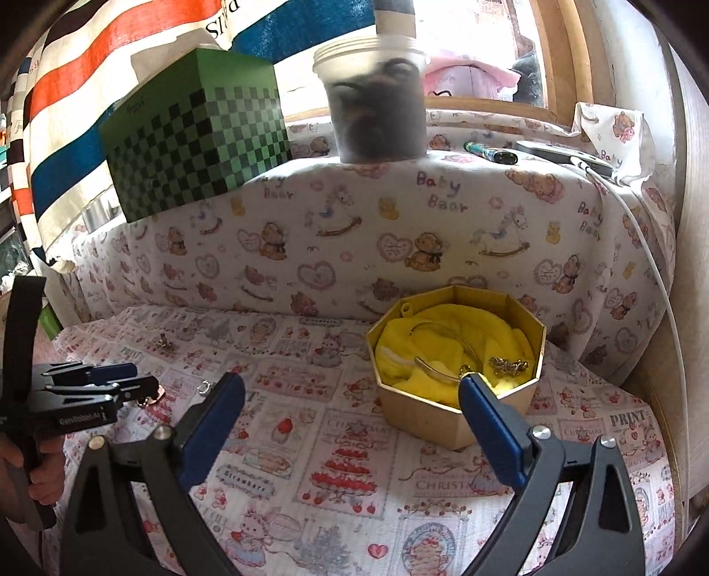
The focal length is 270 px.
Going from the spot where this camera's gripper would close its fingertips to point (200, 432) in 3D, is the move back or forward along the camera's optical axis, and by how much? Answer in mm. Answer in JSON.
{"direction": "back", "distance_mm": 62}

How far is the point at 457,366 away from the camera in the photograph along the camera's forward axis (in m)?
0.17

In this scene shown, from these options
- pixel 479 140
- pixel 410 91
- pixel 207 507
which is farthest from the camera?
pixel 479 140

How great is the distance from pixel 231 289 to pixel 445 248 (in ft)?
0.73

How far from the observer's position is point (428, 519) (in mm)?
105

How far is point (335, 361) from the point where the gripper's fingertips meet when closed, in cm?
9.2

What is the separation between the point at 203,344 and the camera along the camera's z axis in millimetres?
253

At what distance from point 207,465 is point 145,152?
0.841 feet

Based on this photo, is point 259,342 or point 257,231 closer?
point 257,231

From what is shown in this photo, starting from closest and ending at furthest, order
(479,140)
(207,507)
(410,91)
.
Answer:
1. (207,507)
2. (410,91)
3. (479,140)

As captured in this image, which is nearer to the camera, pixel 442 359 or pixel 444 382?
pixel 444 382

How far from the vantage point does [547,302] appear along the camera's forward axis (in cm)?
19.6

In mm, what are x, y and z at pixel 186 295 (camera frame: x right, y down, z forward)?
(-214, -4, 303)

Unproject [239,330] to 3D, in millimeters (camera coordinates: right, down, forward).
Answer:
(-118, 33, 265)

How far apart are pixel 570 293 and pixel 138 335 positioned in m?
0.49

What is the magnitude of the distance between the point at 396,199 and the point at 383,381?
12.3 centimetres

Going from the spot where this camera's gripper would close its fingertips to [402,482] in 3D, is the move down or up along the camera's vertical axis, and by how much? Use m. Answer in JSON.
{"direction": "down", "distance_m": 0.068}

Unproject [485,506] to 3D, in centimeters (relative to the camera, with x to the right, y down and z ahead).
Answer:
(7.2, 11.3, 10.3)

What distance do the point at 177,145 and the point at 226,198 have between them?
6.8cm

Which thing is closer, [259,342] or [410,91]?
[410,91]

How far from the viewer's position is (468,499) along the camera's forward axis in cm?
10.9

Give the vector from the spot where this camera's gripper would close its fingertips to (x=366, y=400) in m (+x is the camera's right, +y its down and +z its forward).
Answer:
(0.008, 0.036, 0.055)

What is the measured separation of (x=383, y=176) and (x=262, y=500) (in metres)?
0.23

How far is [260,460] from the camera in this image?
0.482 feet

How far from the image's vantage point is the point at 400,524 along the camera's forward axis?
0.11m

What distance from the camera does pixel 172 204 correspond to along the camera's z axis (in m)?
0.20

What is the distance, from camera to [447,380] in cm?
14.6
